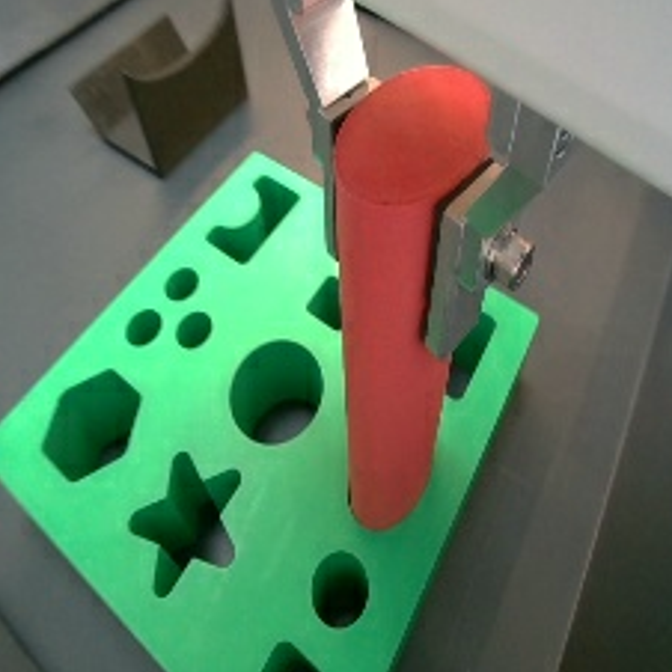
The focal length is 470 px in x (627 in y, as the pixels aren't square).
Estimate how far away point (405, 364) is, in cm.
14.8
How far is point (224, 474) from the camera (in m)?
0.24
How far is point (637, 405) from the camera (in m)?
0.32
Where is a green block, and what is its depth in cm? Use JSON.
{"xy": [239, 560], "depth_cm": 22.4}
